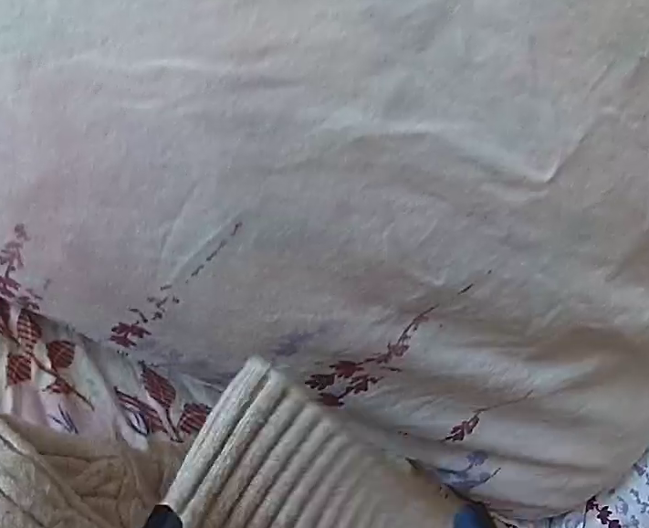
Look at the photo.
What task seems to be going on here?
Possibly handling a beige ribbed cloth
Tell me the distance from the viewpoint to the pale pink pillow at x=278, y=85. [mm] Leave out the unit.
107
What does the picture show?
It shows a close-up of pale, wrinkled fabric with dark red and bluish leafy prints, with a beige ribbed textile in front of it.
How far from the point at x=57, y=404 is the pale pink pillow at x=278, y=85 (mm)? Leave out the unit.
107
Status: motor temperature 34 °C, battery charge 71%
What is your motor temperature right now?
My motor temperature is 34 °C.
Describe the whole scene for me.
A large, pale, softly wrinkled piece of fabric with reddish leaf sprigs fills most of the view. Along the bottom are beige textiles, one of them ribbed, and more cloth with red leaf patterns. A bit of white fabric with small blue prints shows in the lower right corner, and dark tips are visible at the bottom edge.
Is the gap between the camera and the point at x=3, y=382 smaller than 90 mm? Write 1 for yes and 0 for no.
0
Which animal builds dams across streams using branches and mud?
The beaver
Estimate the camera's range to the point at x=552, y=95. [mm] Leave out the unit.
116
